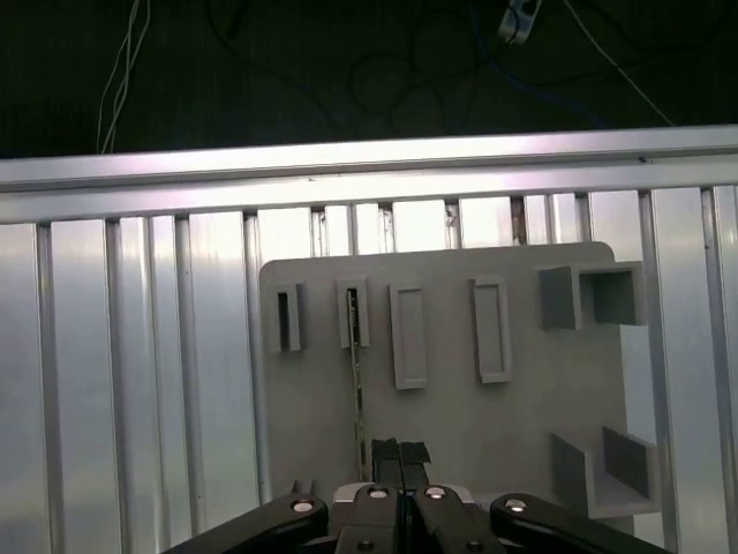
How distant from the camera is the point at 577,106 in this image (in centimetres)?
112.5

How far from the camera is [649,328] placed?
27.5cm

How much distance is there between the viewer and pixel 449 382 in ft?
0.855

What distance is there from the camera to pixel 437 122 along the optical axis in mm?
1111

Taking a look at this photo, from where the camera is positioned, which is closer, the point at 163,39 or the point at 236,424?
the point at 236,424

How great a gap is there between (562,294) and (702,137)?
0.147 metres

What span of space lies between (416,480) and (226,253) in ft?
0.595

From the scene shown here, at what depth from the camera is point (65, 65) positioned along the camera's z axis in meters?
1.097

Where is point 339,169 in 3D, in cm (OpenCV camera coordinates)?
(-1.6, -6.8, 27.2)

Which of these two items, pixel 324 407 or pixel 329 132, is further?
pixel 329 132

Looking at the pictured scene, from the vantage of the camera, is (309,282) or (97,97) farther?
(97,97)

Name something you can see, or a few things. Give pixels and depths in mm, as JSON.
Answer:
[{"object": "holder plate", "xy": [461, 431], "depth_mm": 260}]

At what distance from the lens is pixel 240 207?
26.9 centimetres

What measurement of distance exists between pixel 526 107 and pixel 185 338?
3.590 feet

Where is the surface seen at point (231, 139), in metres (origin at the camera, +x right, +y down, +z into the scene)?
(-0.326, -0.347, 1.093)

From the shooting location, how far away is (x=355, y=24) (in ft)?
3.648

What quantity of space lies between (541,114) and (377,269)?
3.422 ft

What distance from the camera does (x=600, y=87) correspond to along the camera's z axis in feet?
3.709
